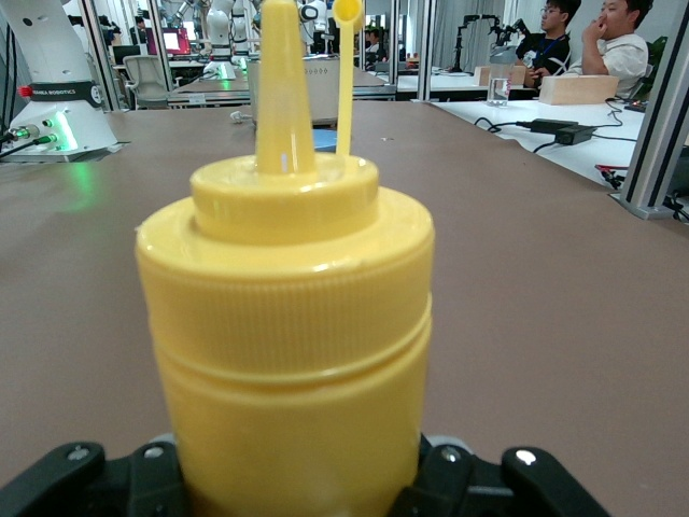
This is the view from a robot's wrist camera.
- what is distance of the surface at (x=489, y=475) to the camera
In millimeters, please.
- Roughly 102 mm
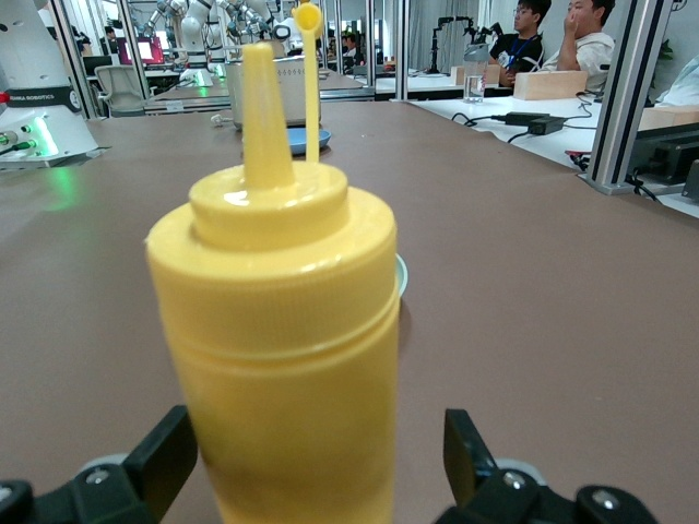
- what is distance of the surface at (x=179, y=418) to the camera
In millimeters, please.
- Roughly 138 mm
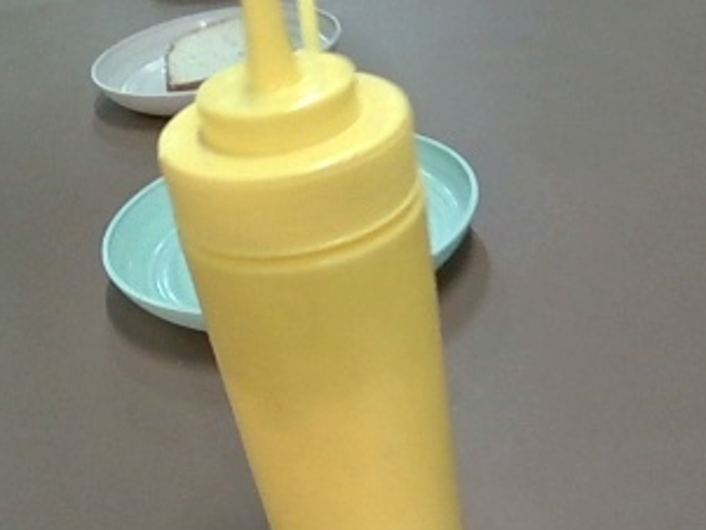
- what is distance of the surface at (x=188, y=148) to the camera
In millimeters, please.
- Roughly 214 mm
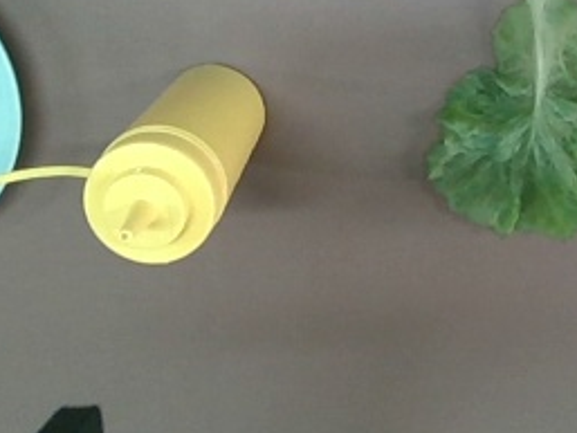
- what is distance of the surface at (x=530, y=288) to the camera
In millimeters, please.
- Roughly 589 mm
